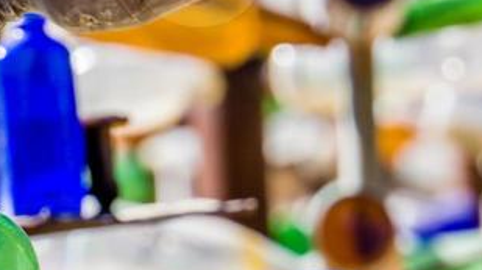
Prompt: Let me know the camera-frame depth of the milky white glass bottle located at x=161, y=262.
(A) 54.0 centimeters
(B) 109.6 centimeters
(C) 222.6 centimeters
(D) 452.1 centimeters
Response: C

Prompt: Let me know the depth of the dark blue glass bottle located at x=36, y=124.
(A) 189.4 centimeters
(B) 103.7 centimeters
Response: A

